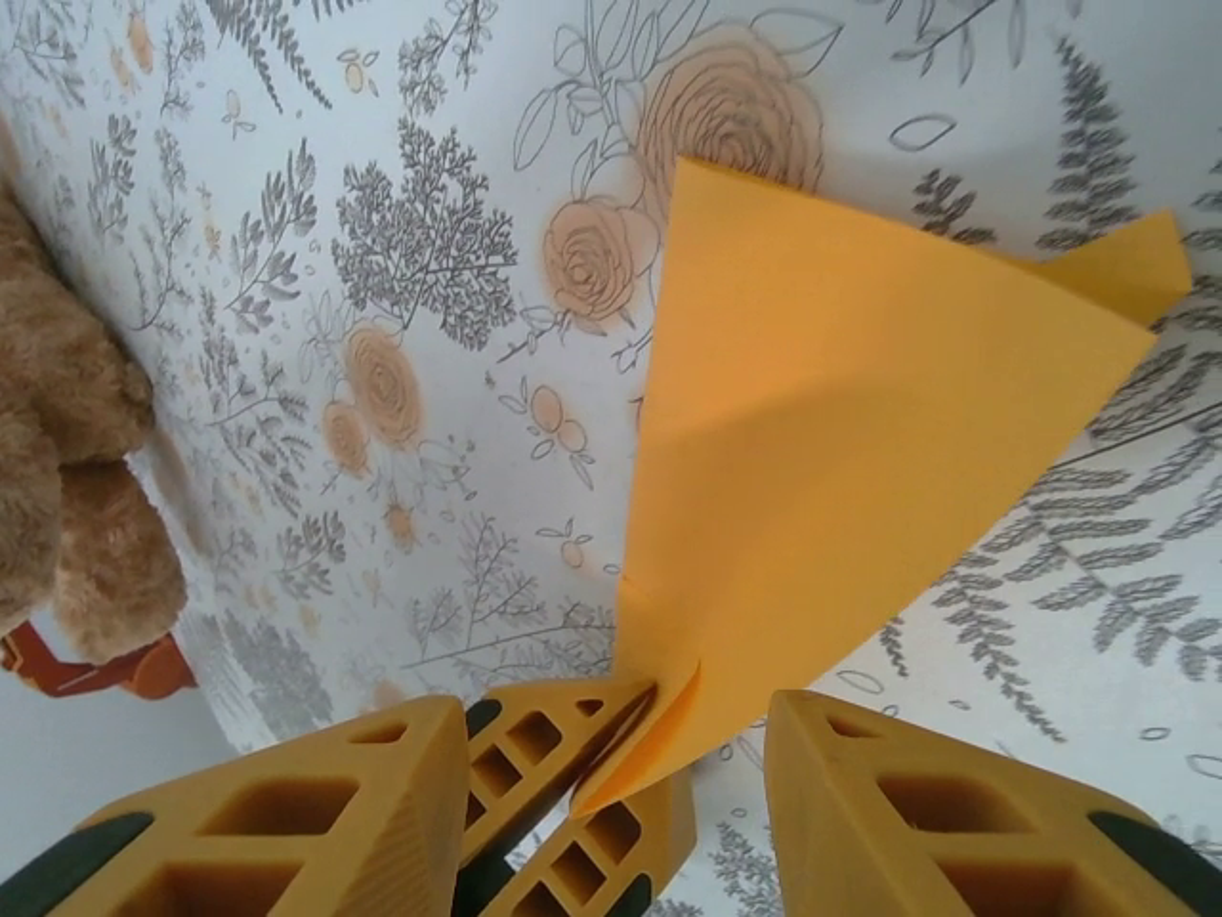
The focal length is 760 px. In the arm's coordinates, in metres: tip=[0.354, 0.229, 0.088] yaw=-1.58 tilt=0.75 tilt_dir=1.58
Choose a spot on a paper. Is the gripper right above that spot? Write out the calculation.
Paper: pixel (867, 383)
Where the gripper would land: (862, 524)
Error right in the picture ≈ -0.002 m
Error up in the picture ≈ 0.027 m
Picture right, in the arm's axes = (cos(yaw), sin(yaw)) = (cos(-1.58), sin(-1.58)) = (-0.009, -1.000)
Picture up, in the arm's axes = (-sin(yaw), cos(yaw)) = (1.000, -0.009)
Move = error right * picture right + error up * picture up = -0.002 * (-0.009, -1.000) + 0.027 * (1.000, -0.009) = (0.027, 0.002) m
New position = tip + move = (0.354, 0.229) + (0.027, 0.002) = (0.381, 0.231) m
Length of the move = sqrt(0.027^2 + 0.002^2) = 0.027 m
Lined up (within 0.02 m)? 0.027 >= 0.02, so no
